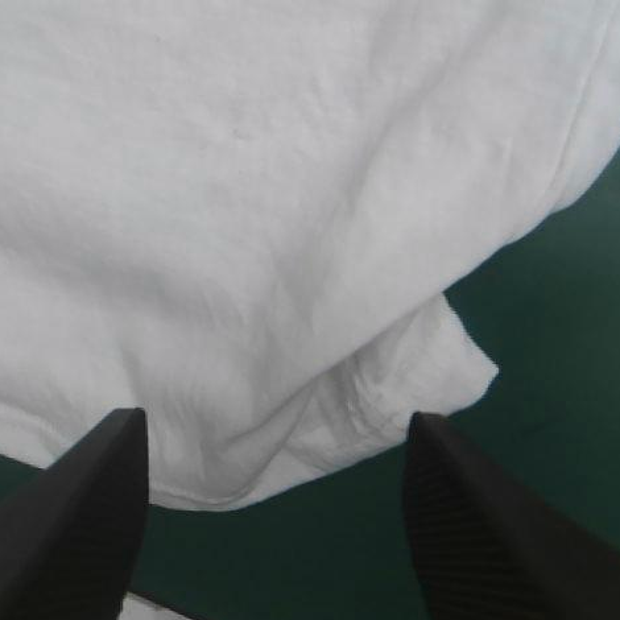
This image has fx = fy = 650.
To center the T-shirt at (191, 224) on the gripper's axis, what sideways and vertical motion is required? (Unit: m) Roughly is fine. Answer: Left: 0.02 m and up: 0.03 m
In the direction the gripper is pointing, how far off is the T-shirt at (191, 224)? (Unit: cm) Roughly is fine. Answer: Approx. 7 cm
